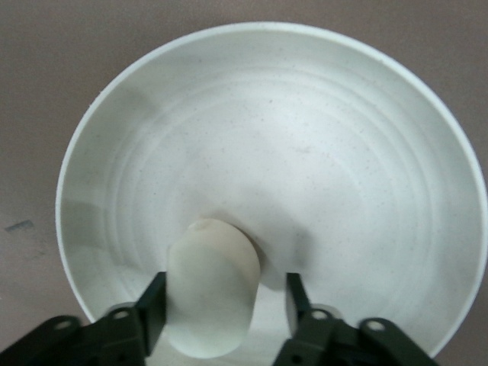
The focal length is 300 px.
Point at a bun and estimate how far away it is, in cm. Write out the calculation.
Location: (214, 290)
Edge pixels: (167, 288), (257, 288)
Apparent size = 257 − 167 = 90 px
True size ≈ 4.2 cm
Distance = focal length × true size ÷ apparent size = 300 × 4.2 ÷ 90 = 14.0 cm
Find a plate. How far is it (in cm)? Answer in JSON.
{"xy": [306, 137], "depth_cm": 14.1}
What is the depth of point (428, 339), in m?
0.137
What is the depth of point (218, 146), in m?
0.147
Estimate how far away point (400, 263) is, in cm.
14.7
